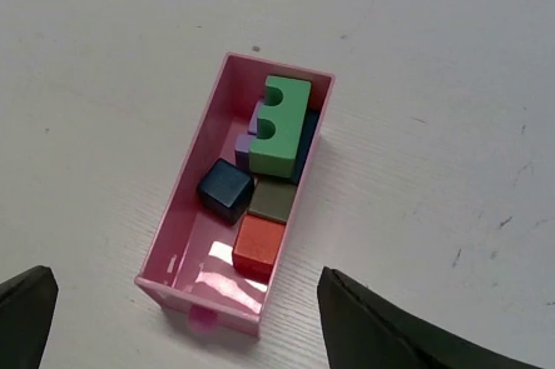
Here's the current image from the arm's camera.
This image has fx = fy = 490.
Does the green notched block at 280,118 lie within 500 mm of the gripper's fingertips in a direct line?
=> yes
which way does the green notched block at 280,118 need to move to get to the pink box at 188,274? left or right?
=> left
In image coordinates, must the green notched block at 280,118 move up or down to reach the pink box at 188,274?
=> down
